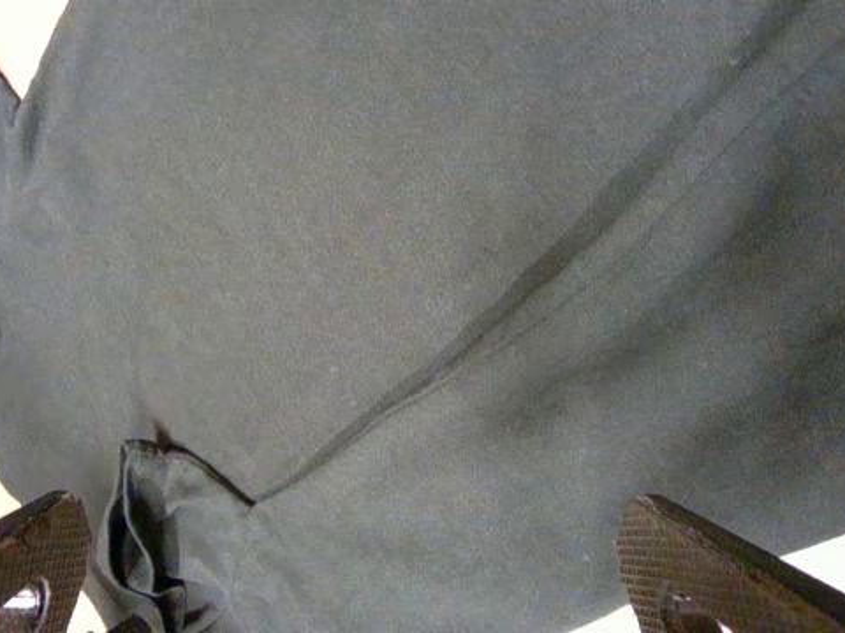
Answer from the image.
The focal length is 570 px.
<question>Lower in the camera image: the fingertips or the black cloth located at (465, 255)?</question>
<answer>the fingertips</answer>
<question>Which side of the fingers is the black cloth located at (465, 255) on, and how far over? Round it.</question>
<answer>4 centimeters to the right</answer>
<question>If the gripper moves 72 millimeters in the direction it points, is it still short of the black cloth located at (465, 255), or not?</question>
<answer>yes</answer>
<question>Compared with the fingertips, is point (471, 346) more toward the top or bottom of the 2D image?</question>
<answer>top</answer>
